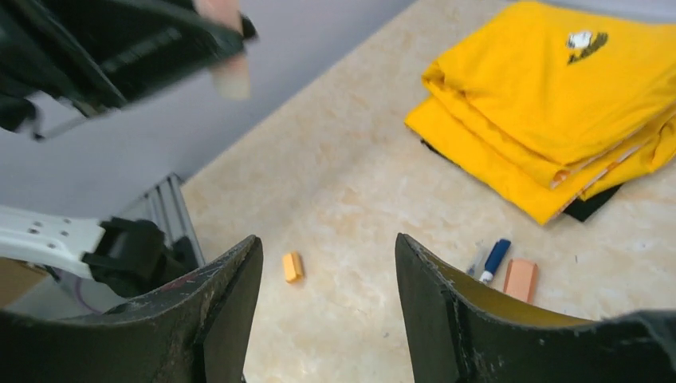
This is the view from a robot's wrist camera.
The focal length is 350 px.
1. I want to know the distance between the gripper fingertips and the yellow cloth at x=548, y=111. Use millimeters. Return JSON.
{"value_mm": 376}
